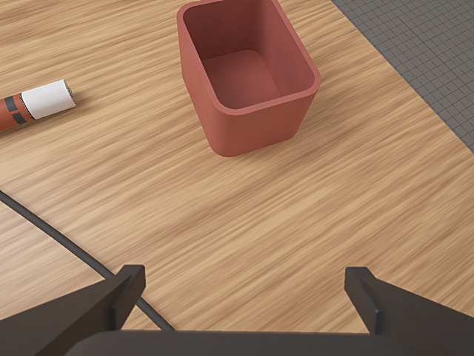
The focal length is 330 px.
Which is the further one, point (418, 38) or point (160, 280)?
point (418, 38)

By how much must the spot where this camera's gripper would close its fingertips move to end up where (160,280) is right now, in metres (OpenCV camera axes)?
(-0.053, 0.028, 0.086)

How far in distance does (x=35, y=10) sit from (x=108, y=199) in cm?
19.9

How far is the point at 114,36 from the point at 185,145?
0.126 metres

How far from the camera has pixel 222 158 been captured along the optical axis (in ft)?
0.836

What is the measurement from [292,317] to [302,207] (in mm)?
77

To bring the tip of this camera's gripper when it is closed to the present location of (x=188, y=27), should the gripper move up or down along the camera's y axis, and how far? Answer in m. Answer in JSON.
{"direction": "up", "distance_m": 0.153}

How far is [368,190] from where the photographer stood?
0.839 ft

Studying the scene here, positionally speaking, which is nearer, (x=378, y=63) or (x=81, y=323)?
(x=81, y=323)

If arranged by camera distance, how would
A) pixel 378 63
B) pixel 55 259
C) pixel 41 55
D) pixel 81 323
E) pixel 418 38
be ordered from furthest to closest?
pixel 418 38 > pixel 378 63 > pixel 41 55 > pixel 55 259 > pixel 81 323

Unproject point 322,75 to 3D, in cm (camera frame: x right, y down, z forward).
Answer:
(7.8, -9.3, 29.5)

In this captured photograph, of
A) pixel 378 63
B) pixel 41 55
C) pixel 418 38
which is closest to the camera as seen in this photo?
pixel 41 55

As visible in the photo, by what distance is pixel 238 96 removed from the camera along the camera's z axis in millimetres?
275

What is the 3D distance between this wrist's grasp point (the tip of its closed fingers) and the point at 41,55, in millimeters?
265

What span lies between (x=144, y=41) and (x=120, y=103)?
6.7 centimetres

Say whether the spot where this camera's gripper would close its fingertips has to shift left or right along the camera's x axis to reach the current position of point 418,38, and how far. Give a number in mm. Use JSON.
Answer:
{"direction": "right", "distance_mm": 761}

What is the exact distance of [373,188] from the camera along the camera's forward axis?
25.7 cm

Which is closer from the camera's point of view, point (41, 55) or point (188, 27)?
point (188, 27)

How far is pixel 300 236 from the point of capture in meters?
0.237

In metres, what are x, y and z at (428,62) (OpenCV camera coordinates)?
(0.777, -0.467, 1.321)

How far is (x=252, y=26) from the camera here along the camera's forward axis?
0.888 feet

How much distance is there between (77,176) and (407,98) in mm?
285

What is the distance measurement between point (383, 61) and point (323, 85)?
0.070 meters

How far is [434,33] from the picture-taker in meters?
1.387

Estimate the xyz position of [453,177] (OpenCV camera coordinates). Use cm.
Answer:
(17.8, 0.0, 26.7)

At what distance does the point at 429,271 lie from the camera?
0.235m

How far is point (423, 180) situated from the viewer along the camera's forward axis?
26.3 cm
